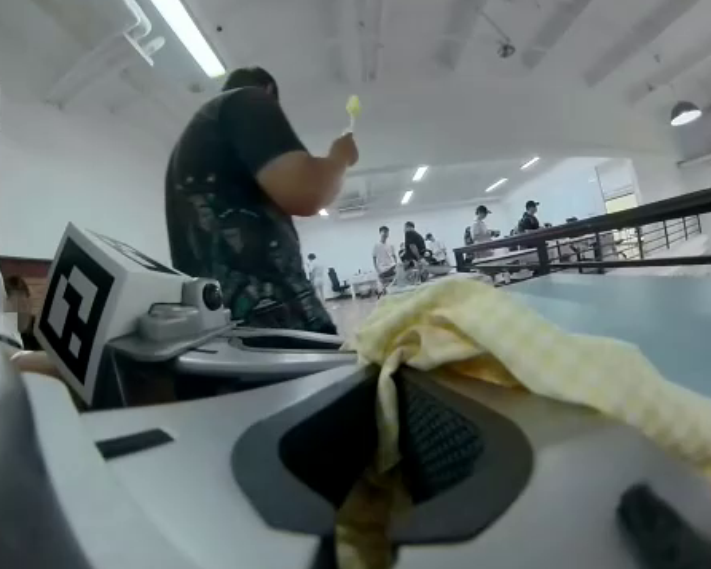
The distance from the camera to the surface at (431,66) is 2.39 m.
The surface at (541,125) has a depth from the camera of 2.49 m.
The distance between the camera and the surface at (377,155) comes out to 2.72 m.
The surface at (392,31) lies at roughly 1.81 m from the camera.
